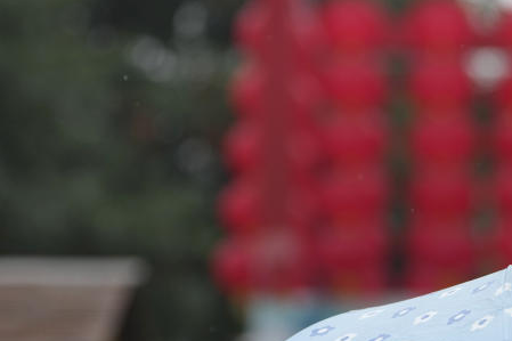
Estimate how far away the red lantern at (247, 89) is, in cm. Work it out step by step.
Endpoints: (248, 63), (247, 116)
Real size ≈ 31.6 cm
Size in pixels = √((248 − 247)² + (116 − 63)²) = 53 px
Focal length ≈ 1830 px
Distance from the camera = focal length × real size ÷ size in pixels = 1830 × 31.6 ÷ 53 = 1091.1 cm
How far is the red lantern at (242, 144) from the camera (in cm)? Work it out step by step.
Endpoints: (242, 121), (242, 172)
Real size ≈ 30.0 cm
Size in pixels = 172 − 121 = 51 px
Distance from the camera = focal length × real size ÷ size in pixels = 1830 × 30.0 ÷ 51 = 1076.5 cm
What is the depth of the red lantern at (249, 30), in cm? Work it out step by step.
Endpoints: (254, 1), (248, 52)
Real size ≈ 29.9 cm
Size in pixels = √((254 − 248)² + (52 − 1)²) = 51 px
Distance from the camera = focal length × real size ÷ size in pixels = 1830 × 29.9 ÷ 51 = 1072.9 cm
